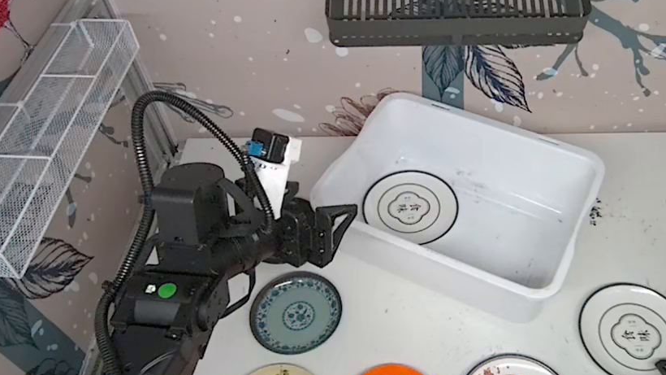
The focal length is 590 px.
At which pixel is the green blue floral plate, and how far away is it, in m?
(295, 312), 0.985 m
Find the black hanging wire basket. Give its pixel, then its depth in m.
(535, 1), 0.956 m
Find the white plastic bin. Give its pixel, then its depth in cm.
(494, 216), 111.6 cm
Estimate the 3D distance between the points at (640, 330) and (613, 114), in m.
0.475
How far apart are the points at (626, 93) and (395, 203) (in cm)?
52.4
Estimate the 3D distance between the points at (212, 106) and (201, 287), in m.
0.774
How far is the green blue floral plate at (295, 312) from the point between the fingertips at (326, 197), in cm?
32.6
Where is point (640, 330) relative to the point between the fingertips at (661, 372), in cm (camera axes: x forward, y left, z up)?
5.2, 1.3, 5.1
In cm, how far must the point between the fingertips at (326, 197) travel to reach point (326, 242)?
10.4
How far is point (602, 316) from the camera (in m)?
0.971
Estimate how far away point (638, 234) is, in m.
1.093
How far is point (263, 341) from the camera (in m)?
0.945
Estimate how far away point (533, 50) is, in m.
1.121
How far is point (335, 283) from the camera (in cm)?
101.3
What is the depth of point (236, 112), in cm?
123.3
